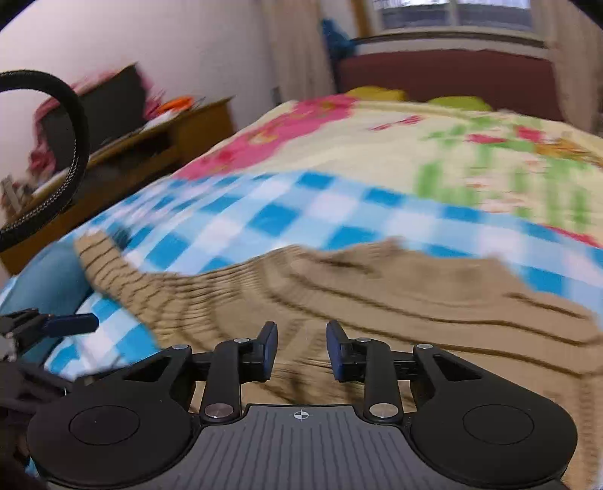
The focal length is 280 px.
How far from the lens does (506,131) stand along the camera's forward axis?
1.828 feet

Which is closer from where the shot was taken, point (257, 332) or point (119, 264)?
point (257, 332)

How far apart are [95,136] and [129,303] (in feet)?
4.535

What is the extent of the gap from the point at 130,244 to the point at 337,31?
2.227 metres

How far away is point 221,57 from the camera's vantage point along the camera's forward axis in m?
1.639

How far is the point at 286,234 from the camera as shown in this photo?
0.356 m

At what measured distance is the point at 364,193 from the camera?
0.396m

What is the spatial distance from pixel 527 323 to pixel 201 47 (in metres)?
2.230

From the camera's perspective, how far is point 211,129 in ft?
4.154

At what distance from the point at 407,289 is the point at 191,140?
1294mm

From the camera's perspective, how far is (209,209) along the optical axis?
1.412ft

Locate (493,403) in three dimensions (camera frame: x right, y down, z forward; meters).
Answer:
(0.047, 0.035, 0.050)

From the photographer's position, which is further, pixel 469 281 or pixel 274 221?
pixel 274 221

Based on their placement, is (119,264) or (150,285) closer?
(150,285)

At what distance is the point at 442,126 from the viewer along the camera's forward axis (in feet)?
2.162

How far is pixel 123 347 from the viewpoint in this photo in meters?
0.245

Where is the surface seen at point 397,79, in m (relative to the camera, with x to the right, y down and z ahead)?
(0.655, -1.237, 1.581)

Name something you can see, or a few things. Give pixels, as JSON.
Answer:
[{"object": "black cable", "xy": [79, 133]}]
